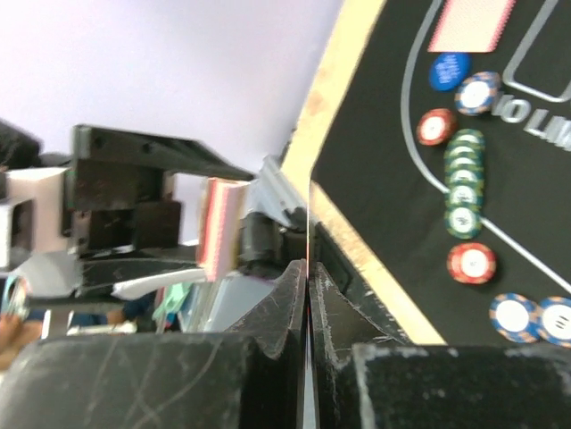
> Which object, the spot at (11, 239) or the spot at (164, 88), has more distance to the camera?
the spot at (164, 88)
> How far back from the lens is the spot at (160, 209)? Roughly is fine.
336 millimeters
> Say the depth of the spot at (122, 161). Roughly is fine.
282 millimeters
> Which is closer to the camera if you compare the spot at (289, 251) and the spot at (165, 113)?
the spot at (289, 251)
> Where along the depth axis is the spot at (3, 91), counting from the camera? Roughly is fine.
633 millimeters
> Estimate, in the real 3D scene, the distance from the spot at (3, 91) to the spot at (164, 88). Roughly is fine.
240 millimeters
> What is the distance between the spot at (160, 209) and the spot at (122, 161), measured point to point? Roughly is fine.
65 millimeters
